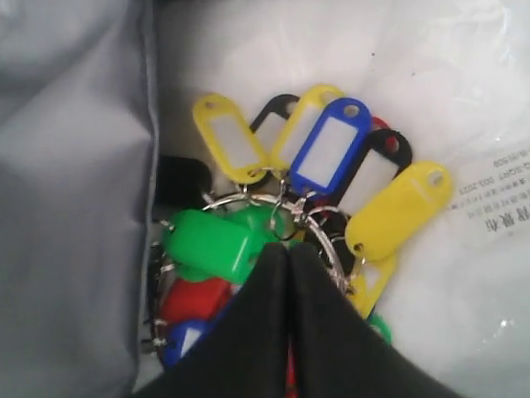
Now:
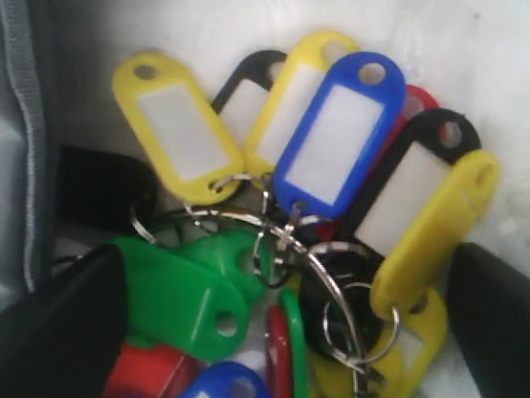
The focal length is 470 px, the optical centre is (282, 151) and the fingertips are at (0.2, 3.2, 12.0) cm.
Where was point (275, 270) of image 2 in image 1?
[287, 229]
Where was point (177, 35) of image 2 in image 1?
[229, 84]
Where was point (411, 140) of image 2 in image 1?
[369, 147]
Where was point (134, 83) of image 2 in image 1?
[206, 111]
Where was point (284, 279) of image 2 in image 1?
[292, 235]
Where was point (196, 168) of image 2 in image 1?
[240, 162]
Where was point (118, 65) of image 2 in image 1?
[191, 102]
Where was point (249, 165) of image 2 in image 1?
[271, 162]
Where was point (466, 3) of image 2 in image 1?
[407, 67]
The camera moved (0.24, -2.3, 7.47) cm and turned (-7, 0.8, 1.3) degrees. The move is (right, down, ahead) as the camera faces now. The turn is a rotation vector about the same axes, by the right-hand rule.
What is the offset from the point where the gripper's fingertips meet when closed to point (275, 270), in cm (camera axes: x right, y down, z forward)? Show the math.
Same point in image 1: (287, 229)
Lens distortion: small
Without the rotation = (287, 229) rotated by (7, -0.8, -1.3) degrees = (282, 171)
Disparity in y = 171 - 270 = -99 px
Pixels from centre = 171 - 151 = 20 px
Depth = (focal length · move down - pixels from centre · move ahead) / disparity = (470 · (-2.3) - 20 · 7.47) / (-99) = (-1081 - 149.4) / (-99) = -1230.4 / (-99) = 12.4 cm
Right of the camera = (x - centre x) · depth / focal length = (275 - 282) · 12.4 / 470 = -0.2 cm
Down from the camera = (y - centre y) · depth / focal length = (270 - 151) · 12.4 / 470 = 3.1 cm
From the fingertips = (right, down, depth) - fingertips = (-0.2, 3.1, 12.4) - (0.2, 3.2, 12.0) = (-0.4, -0.1, 0.4) cm
Would closing now pinch that exact spot? yes
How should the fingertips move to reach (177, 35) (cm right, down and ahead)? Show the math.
Same point in image 1: (229, 84)
Lens distortion: small
Without the rotation = (229, 84) rotated by (7, -0.8, -1.3) degrees = (219, 25)
Disparity in x = 219 - 177 = 42 px
Pixels from centre = 219 - 282 = -63 px
Depth = (focal length · move right - pixels from centre · move ahead) / disparity = (470 · 0.24 - (-63) · 7.47) / 42 = (112.8 - (-470.61)) / 42 = 583.41 / 42 = 13.9 cm
Right of the camera = (x - centre x) · depth / focal length = (177 - 282) · 13.9 / 470 = -3.1 cm
Down from the camera = (y - centre y) · depth / focal length = (35 - 151) · 13.9 / 470 = -3.4 cm
From the fingertips = (right, down, depth) - fingertips = (-3.1, -3.4, 13.9) - (0.2, 3.2, 12.0) = (-3.3, -6.6, 1.9) cm
Would closing now pinch that exact spot? no
